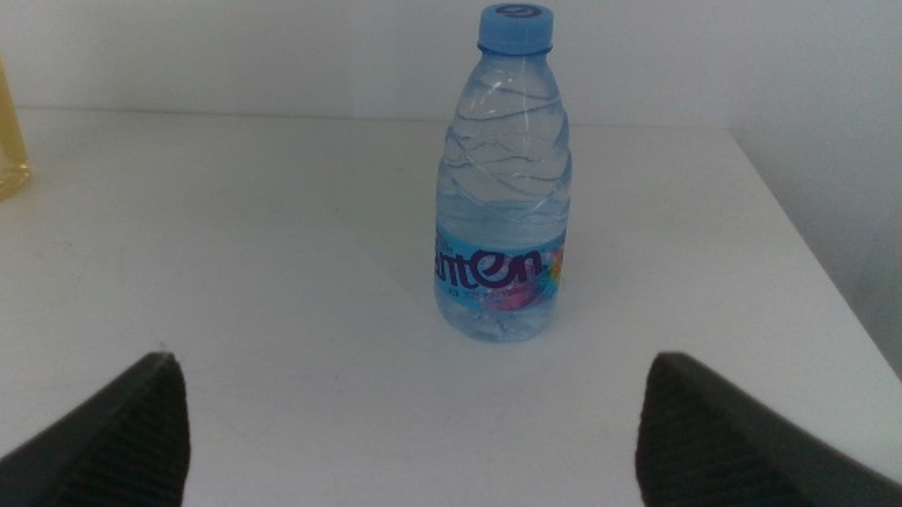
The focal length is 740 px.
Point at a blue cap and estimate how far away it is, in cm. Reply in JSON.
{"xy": [516, 27], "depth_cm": 31.2}
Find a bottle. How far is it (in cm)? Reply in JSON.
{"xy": [504, 170], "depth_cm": 33.7}
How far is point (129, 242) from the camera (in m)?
0.47
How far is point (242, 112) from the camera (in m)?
0.65
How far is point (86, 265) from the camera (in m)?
0.45
